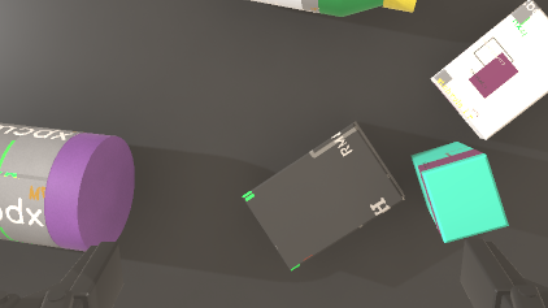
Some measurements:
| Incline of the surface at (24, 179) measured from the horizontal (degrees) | 15 |
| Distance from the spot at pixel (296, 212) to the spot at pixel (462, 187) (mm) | 83 |
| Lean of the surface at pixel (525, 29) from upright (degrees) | 90 |
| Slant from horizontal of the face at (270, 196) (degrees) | 0 |
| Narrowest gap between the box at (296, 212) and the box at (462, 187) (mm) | 9 |
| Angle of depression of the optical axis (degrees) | 78 |
